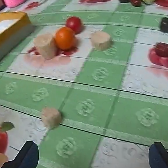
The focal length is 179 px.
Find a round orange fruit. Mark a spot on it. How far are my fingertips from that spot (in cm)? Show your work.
Where the fingertips would meet: pixel (93, 145), depth ≈ 12.9 cm
Round orange fruit: pixel (65, 38), depth ≈ 24.8 cm
Ahead = object depth - fingertip depth = 24.8 - 12.9 = 11.9 cm
Right of the fingertips ≈ -4.0 cm
Down from the fingertips ≈ -12.0 cm
Total distance = √(ahead² + right² + down²) = √(11.9² + (-4.0)² + (-12.0)²) = 17.4 cm
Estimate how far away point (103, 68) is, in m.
0.231
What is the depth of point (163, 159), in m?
0.089
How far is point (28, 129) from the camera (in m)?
0.191
